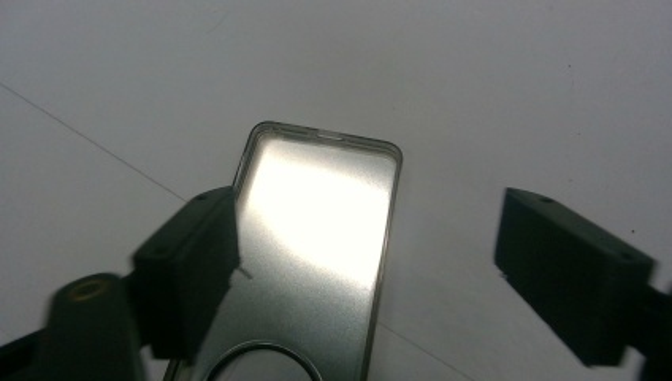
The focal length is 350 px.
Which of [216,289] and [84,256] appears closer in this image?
[216,289]

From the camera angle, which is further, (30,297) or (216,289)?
(30,297)

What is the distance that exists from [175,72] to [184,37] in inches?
1.04

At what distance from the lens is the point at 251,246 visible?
6.58 inches

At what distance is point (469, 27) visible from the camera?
0.679 feet

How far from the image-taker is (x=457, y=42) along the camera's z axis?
0.668 ft

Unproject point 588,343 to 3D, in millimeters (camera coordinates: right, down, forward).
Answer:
(49, 30, 66)

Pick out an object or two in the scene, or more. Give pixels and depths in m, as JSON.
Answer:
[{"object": "case", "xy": [317, 230], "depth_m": 0.168}]

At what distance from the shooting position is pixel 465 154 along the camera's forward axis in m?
0.18

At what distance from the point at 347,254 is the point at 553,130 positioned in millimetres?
127

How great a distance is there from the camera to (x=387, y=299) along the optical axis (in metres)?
0.16

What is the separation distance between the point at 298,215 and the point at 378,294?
53 mm

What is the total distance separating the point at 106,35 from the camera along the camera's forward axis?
0.710ft

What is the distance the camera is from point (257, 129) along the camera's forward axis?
0.19 metres

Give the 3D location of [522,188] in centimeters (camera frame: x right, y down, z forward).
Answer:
(9.3, -0.1, 17.1)

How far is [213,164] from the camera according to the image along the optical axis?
183 millimetres

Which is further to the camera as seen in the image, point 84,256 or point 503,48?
point 503,48

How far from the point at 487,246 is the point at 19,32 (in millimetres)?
307
